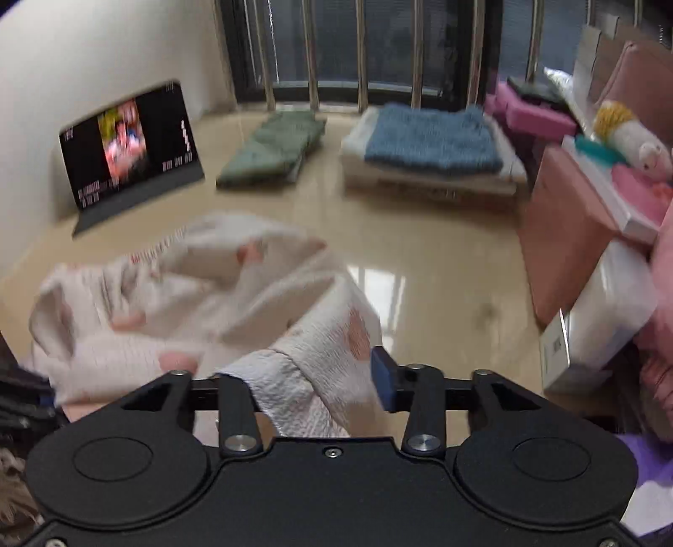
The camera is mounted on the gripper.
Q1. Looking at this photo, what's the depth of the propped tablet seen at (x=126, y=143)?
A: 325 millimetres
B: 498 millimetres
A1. B

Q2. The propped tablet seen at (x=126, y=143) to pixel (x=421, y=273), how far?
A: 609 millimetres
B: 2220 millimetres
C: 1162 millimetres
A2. A

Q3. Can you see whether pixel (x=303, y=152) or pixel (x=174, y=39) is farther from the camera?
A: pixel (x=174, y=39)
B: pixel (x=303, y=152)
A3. A

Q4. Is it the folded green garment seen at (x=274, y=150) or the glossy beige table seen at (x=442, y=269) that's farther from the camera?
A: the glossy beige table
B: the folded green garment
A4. B

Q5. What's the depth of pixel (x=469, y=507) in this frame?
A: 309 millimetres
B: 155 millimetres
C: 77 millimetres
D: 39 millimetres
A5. D

